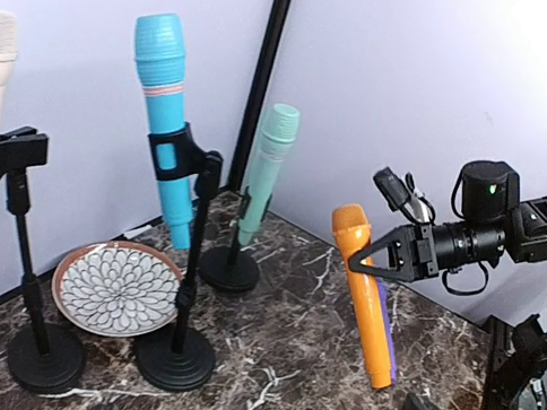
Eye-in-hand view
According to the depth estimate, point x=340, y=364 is 56.7 cm from the camera.
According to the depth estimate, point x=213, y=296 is 62.5 cm from the camera.
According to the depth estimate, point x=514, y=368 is 55.6 cm from the camera.
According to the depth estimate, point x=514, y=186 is 40.0 cm from the camera.
